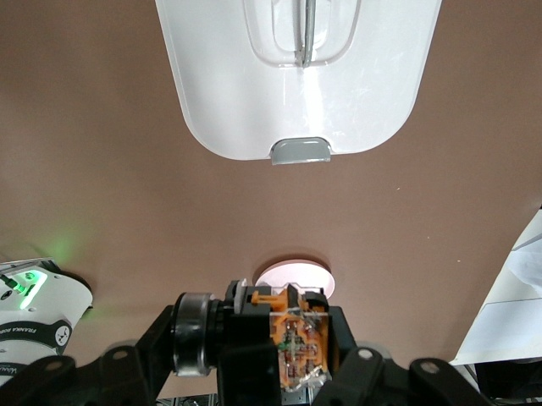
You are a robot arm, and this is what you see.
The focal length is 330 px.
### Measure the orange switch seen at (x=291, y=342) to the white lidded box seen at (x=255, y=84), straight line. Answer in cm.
24

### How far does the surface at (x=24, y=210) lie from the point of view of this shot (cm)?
58

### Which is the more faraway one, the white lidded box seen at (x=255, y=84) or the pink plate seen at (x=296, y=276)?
pink plate

